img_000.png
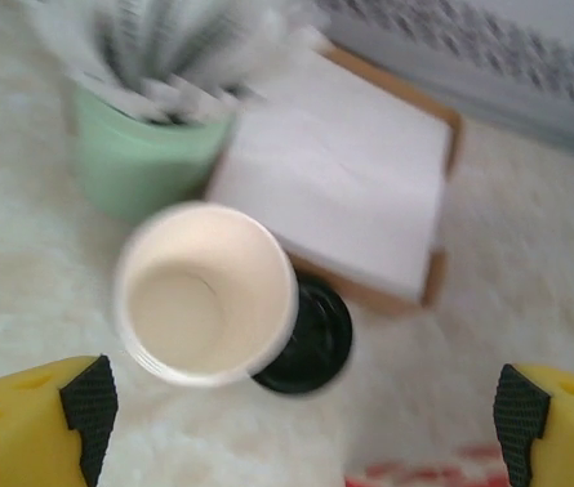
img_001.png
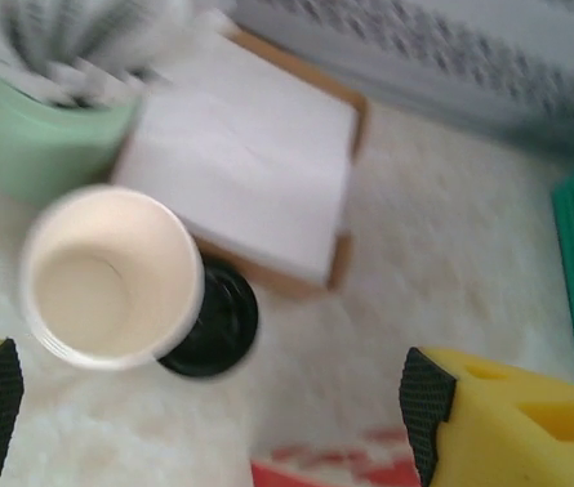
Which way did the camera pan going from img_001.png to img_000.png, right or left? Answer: left
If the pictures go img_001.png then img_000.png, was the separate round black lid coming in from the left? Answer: yes
